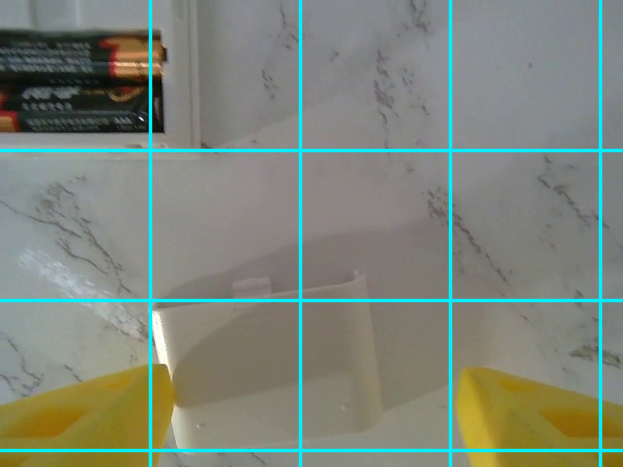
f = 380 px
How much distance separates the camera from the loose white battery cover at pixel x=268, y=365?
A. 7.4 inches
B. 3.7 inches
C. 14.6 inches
B.

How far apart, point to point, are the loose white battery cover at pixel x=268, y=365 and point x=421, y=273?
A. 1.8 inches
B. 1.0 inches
A.

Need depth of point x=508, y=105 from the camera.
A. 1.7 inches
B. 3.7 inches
B.

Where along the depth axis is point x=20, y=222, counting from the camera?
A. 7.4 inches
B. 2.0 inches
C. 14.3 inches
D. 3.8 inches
D.

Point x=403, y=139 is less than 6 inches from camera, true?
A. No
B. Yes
B.

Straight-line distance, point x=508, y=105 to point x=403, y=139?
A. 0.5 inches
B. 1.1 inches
B.

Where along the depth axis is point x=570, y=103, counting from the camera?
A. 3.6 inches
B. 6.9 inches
A.

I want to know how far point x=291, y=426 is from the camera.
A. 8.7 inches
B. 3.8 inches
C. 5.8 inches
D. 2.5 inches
B.

